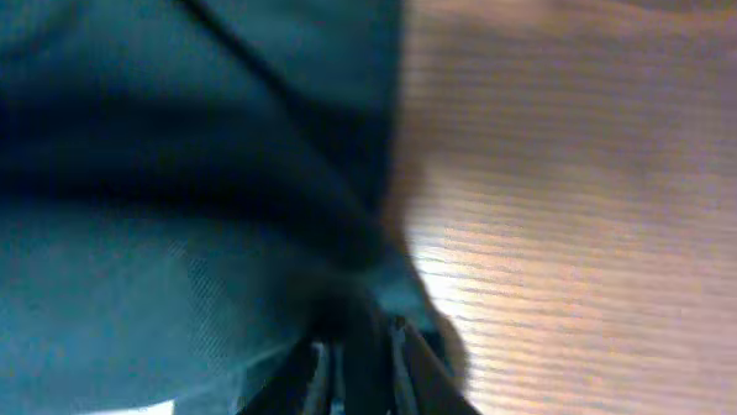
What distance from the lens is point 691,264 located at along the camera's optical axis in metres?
0.148

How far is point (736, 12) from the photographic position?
0.130m

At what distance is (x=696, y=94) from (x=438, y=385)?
140mm

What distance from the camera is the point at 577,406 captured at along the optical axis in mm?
161

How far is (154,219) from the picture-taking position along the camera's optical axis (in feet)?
0.433

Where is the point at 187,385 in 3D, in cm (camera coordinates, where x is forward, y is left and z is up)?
(14.0, 6.4, -6.3)

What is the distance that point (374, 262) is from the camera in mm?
147

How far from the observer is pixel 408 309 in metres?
0.154

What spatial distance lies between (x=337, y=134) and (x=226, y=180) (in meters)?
0.042

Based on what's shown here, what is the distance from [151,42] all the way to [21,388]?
0.437ft

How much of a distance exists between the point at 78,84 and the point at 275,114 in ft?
0.235

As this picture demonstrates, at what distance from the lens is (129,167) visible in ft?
0.450

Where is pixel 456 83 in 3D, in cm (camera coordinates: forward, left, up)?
(13.9, -3.0, 4.3)

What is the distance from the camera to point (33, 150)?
14.0 cm

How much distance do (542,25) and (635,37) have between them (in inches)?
1.22

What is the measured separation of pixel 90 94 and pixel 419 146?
0.119 metres

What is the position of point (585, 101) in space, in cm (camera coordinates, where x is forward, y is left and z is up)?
(13.8, -7.5, 3.6)

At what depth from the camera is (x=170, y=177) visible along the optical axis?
13.7cm
